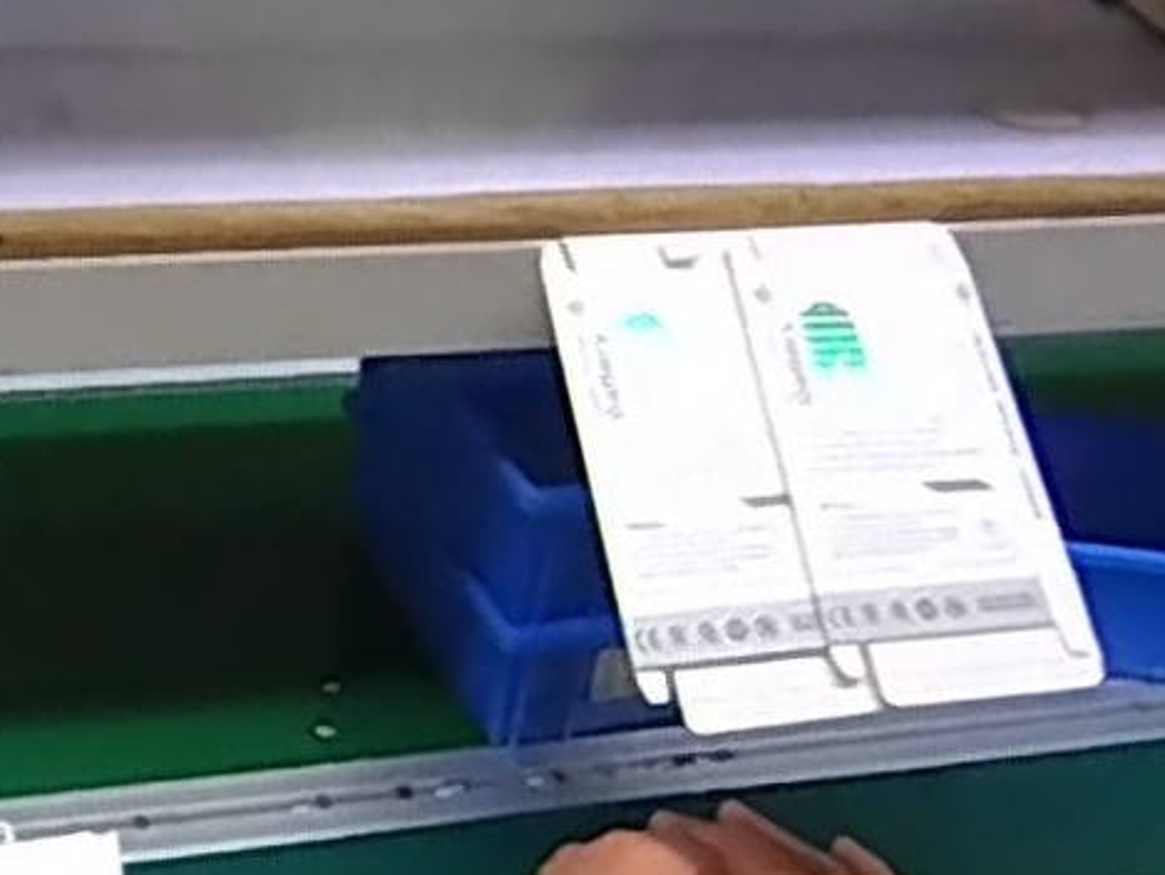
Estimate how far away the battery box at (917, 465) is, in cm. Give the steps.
Endpoints: (838, 227), (986, 701)
True span ≈ 16.0 cm
Apparent span = √((986 − 838)² + (701 − 227)²) = 497 px
Focal length ≈ 1810 px
Depth = focal length × true span / apparent span = 1810 × 16.0 / 497 = 58.3 cm
